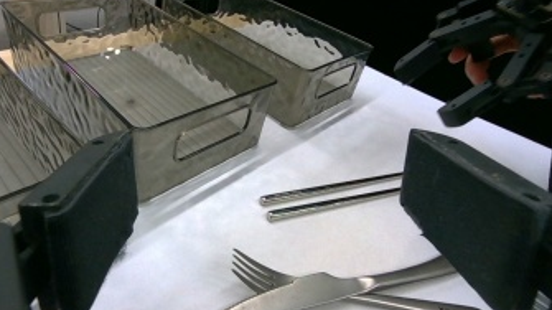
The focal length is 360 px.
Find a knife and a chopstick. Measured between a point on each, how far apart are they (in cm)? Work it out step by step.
Knife: at (318, 289), depth ≈ 24.0 cm
Chopstick: at (297, 193), depth ≈ 32.4 cm
Gap in the image plane ≈ 4.8 cm
Depth gap = 32.4 - 24.0 = 8.4 cm
Total distance = sqrt(gap in the image plane^2 + depth gap^2) = sqrt(4.8^2 + 8.4^2) = 9.7 cm
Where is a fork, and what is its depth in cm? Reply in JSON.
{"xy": [262, 277], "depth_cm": 24.5}
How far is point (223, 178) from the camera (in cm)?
32.5
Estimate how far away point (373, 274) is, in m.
0.270
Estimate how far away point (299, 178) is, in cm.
34.4
